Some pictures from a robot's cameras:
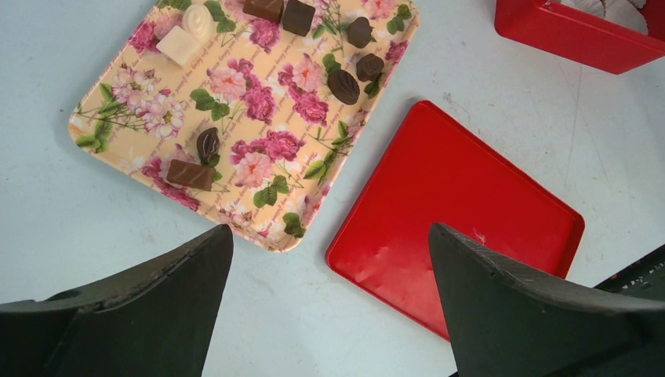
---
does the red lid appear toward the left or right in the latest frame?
right

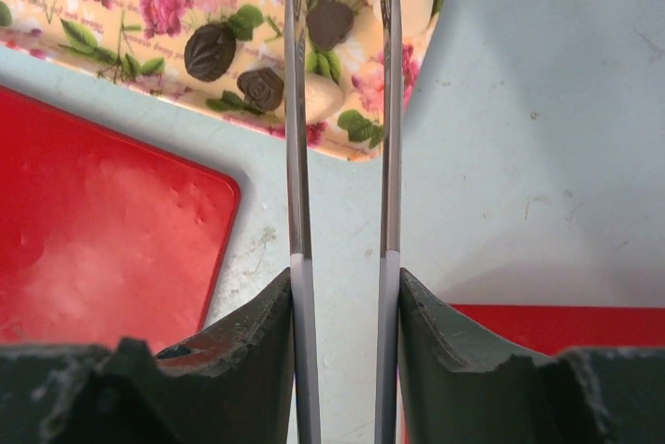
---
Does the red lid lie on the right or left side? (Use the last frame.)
left

